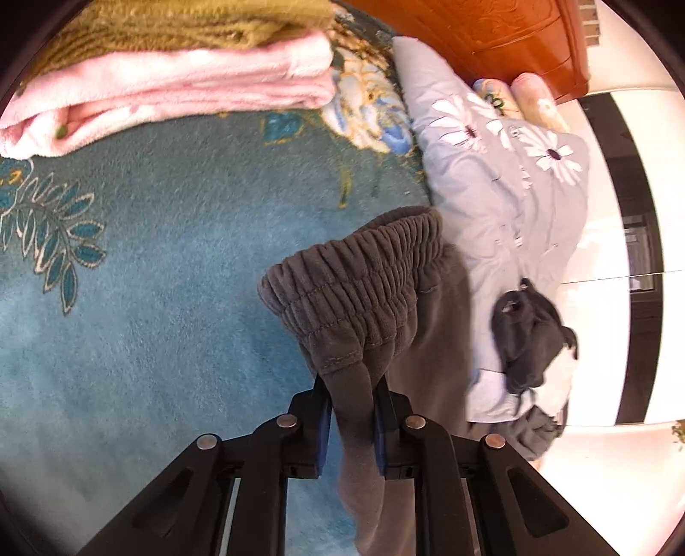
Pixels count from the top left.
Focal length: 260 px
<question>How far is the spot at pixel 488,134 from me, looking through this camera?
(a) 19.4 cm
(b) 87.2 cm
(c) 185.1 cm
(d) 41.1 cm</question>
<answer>(d)</answer>
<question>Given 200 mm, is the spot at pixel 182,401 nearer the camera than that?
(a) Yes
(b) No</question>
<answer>(a)</answer>
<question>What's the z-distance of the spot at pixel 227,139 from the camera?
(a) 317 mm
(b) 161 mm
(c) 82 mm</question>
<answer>(b)</answer>
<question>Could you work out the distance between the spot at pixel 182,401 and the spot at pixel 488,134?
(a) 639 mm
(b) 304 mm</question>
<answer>(a)</answer>
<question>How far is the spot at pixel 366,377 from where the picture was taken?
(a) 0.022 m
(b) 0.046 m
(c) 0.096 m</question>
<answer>(c)</answer>
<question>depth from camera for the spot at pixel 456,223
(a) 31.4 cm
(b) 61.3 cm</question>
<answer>(a)</answer>
